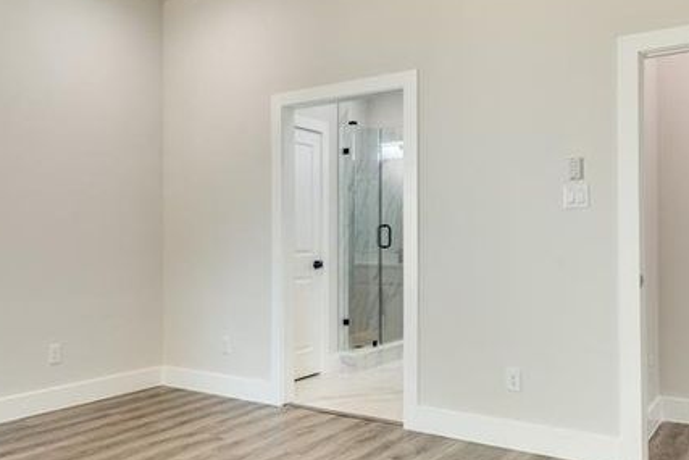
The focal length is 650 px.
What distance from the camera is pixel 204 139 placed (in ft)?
15.9

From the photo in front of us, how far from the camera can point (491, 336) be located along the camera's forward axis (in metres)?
3.60

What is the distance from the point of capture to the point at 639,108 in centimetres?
320

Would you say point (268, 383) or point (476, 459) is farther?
point (268, 383)

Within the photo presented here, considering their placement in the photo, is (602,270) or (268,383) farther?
(268,383)

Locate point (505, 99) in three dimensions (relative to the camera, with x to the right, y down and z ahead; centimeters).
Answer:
(87, -71, 357)

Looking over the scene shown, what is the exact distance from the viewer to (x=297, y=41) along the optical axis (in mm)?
4397

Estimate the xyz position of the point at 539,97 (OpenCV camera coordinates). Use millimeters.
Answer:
(1022, -697, 3472)

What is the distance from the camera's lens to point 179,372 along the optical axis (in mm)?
4916

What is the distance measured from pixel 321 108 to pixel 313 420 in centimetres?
270

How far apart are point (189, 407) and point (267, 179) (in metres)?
1.64

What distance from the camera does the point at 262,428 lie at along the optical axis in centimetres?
391

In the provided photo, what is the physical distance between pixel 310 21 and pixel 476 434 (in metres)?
2.79

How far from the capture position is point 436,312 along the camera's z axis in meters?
3.78

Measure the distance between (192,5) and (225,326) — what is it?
2448 millimetres

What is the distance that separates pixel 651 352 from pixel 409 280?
4.81 feet

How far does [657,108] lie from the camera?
420 centimetres

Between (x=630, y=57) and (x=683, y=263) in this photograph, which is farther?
(x=683, y=263)

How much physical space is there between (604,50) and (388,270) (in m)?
3.35

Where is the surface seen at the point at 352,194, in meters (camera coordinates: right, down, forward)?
(0.06, -0.33, 5.98)

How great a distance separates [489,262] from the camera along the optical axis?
11.8 feet
